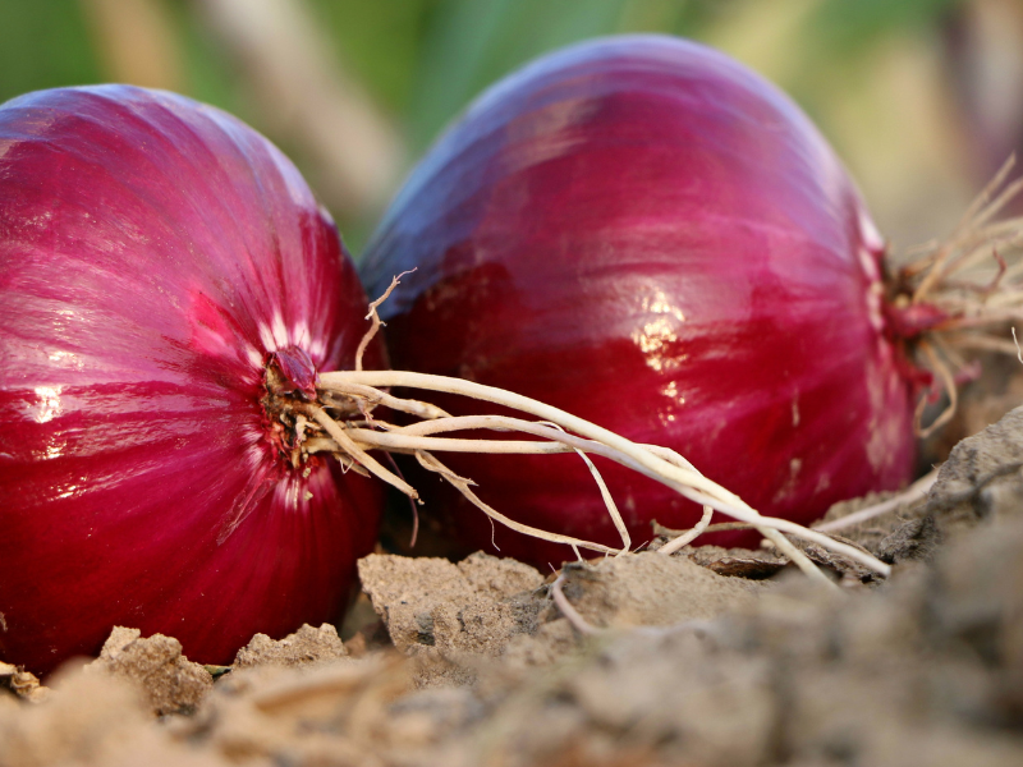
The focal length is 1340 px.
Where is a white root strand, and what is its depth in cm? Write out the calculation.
Position in the image: (623, 455)
Endpoints: (324, 375), (888, 570)
Apparent size = √((888 − 324)² + (570 − 375)²) = 597 px
Physical size ≈ 7.0 cm
Depth = focal length × physical size / apparent size = 1340 × 7.0 / 597 = 15.7 cm
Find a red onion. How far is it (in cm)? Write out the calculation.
Position in the image: (651, 289)
Endpoints: (436, 147), (912, 462)
Apparent size = √((912 − 436)² + (462 − 147)²) = 571 px
Physical size ≈ 8.0 cm
Depth = focal length × physical size / apparent size = 1340 × 8.0 / 571 = 18.8 cm
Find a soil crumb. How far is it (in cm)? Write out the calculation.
Position in the image: (155, 670)
Endpoints: (105, 643), (203, 696)
Apparent size = √((203 − 105)² + (696 − 643)²) = 111 px
Physical size ≈ 1.3 cm
Depth = focal length × physical size / apparent size = 1340 × 1.3 / 111 = 15.7 cm
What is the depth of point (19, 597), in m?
0.151
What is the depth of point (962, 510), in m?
0.146
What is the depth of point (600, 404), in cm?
18.1
